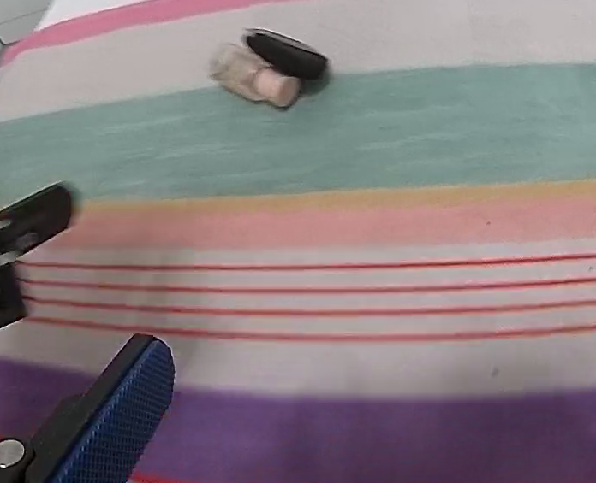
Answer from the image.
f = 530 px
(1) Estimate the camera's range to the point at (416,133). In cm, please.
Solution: 28.7
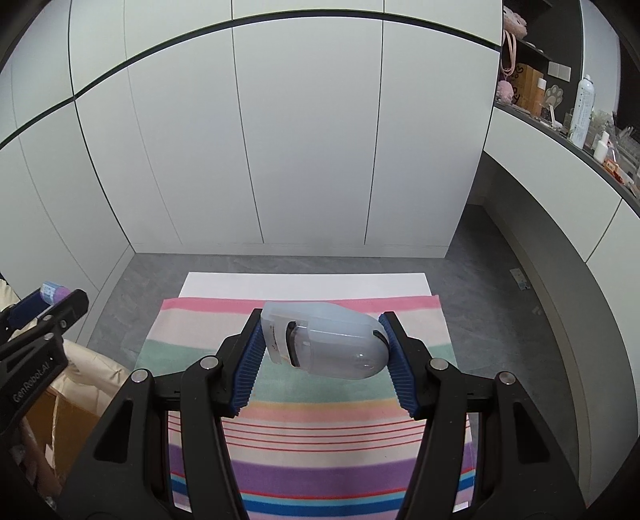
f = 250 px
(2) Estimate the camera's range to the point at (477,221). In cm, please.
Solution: 140.0
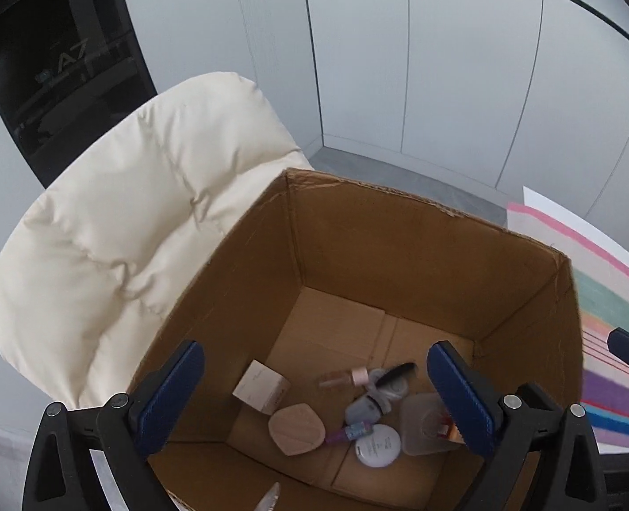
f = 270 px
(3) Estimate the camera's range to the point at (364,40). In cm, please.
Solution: 82.3
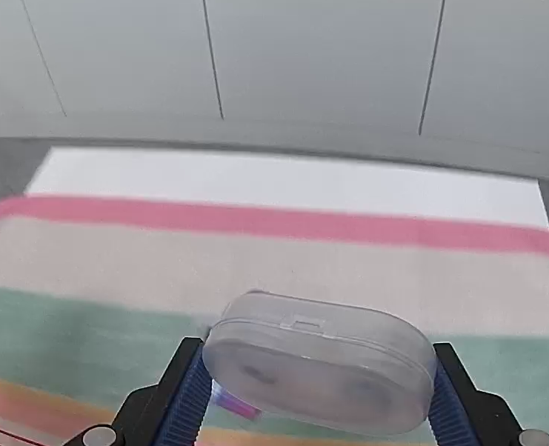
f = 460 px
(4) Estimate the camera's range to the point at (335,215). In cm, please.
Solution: 40.6
